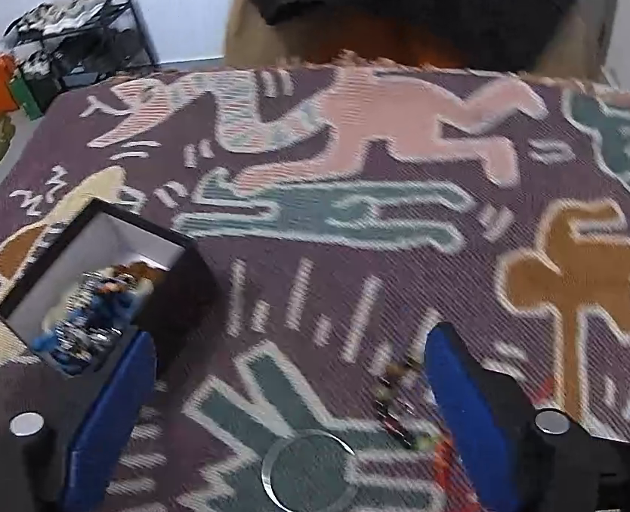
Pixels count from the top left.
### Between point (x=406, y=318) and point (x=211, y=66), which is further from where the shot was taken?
Point (x=211, y=66)

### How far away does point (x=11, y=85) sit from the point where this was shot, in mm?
1862mm

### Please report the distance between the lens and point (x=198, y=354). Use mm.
294mm

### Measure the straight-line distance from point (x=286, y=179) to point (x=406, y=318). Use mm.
159mm

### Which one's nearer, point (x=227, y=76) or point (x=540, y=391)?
Point (x=540, y=391)

